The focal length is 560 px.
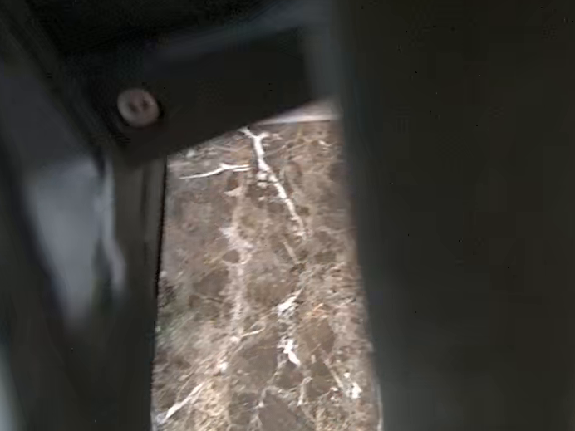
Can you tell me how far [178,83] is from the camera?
11.6cm

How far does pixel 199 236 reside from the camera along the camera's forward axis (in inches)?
24.61

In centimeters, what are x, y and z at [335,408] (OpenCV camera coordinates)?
(4.2, 15.2, 48.2)

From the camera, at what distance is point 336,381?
498 mm

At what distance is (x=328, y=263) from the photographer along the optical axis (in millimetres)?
583

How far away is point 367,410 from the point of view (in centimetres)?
47.6

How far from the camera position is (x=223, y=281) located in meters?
0.584

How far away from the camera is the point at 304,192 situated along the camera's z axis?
652 mm

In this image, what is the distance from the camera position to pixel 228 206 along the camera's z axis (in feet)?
2.130

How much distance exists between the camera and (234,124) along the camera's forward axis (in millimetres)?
121
